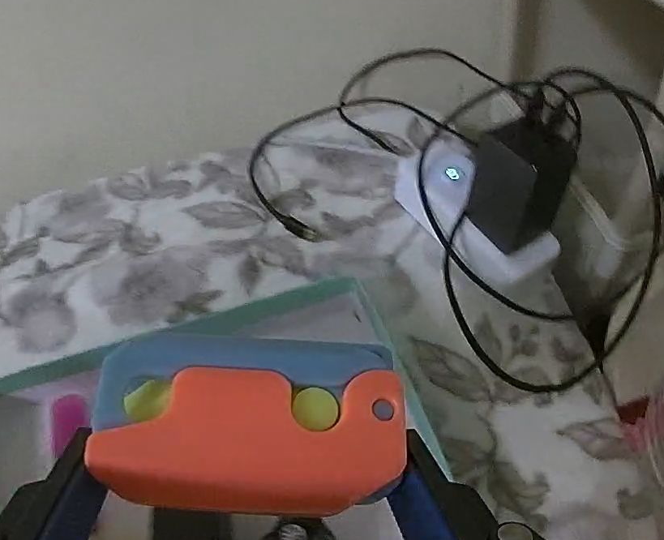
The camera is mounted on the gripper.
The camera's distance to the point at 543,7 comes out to 397 mm.
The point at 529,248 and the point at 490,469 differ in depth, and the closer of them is the point at 490,469.
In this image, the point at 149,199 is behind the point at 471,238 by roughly 73 mm.
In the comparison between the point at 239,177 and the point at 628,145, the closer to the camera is the point at 239,177.
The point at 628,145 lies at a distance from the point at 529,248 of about 387 mm.
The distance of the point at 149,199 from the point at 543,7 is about 398 mm.
